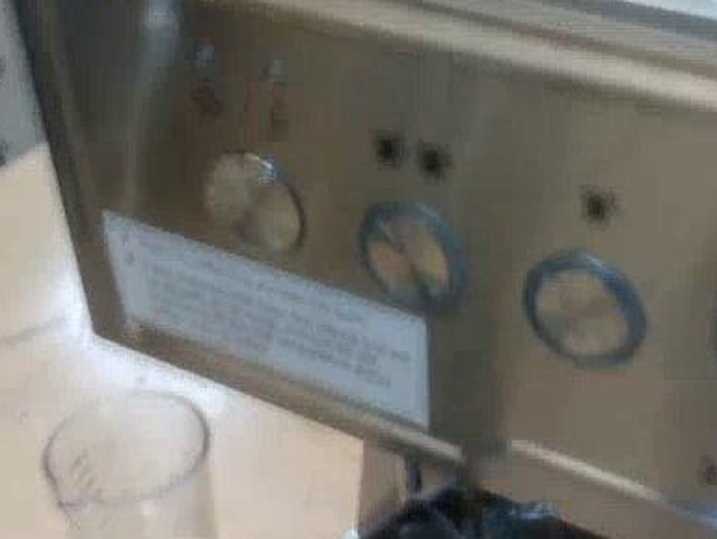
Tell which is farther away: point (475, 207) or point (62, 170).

The farther one is point (62, 170).

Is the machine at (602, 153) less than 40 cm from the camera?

yes

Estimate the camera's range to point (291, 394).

Maybe 22.2 cm.

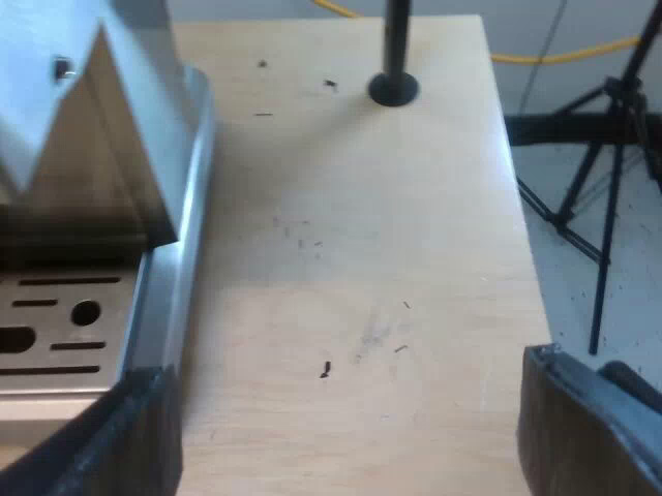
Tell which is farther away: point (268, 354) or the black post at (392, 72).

The farther one is the black post at (392, 72).

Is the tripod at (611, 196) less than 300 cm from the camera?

yes

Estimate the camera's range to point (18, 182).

Maybe 24.1 cm.

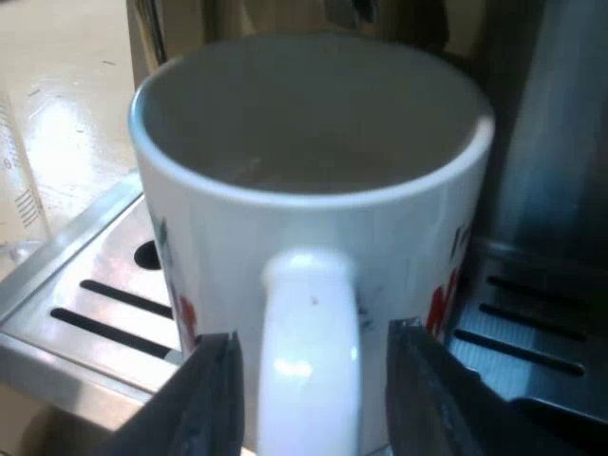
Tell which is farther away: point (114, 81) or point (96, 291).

The farther one is point (114, 81).

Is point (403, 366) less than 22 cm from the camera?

yes

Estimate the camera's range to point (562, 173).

Maybe 20.3 cm.

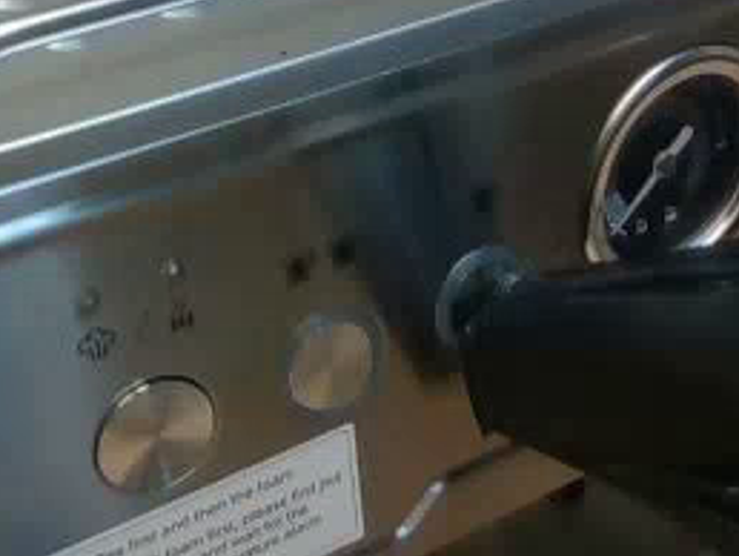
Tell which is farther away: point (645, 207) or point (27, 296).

The farther one is point (645, 207).

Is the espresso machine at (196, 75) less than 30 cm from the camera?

yes

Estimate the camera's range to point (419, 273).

Maybe 27.6 cm.

